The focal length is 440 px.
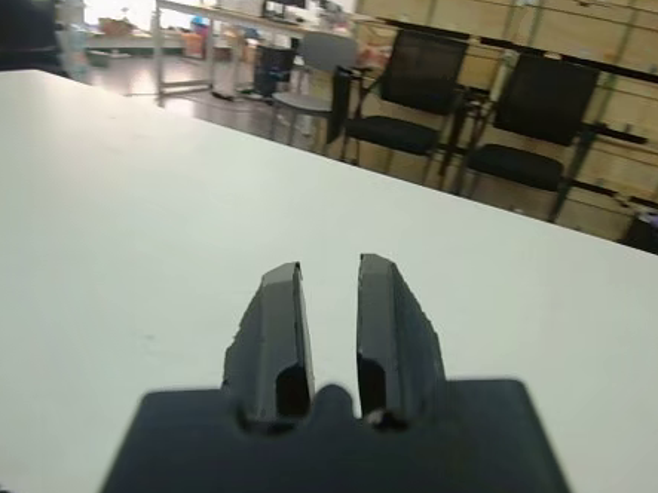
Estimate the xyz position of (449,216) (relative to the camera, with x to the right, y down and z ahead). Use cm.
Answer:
(14.2, -3.6, 52.1)

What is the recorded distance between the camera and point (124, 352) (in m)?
0.249

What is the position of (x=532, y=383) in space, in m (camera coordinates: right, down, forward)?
(0.133, 0.090, 0.277)

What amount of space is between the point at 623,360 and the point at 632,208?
2.481 metres

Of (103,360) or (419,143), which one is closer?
(103,360)

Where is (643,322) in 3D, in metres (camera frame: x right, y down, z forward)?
(0.275, 0.067, 0.372)

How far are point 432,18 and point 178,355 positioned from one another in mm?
2998

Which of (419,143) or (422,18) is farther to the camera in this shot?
(422,18)

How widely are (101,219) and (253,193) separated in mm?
157

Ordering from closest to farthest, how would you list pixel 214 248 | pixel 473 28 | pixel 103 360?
pixel 103 360
pixel 214 248
pixel 473 28

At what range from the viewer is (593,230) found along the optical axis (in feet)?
8.074

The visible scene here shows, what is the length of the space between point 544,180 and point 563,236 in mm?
1770

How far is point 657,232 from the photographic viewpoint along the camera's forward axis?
7.147ft

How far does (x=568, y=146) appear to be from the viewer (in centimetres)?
231.6

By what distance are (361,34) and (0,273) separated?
123.31 inches

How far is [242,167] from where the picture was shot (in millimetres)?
565

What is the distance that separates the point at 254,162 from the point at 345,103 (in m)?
1.964

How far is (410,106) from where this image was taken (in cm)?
253.0

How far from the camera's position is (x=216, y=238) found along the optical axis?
1.279 ft

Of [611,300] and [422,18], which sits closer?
[611,300]

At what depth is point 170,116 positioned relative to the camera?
2.340 feet

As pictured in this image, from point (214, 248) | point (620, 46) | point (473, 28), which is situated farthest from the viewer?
point (473, 28)

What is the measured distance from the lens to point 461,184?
2565 millimetres
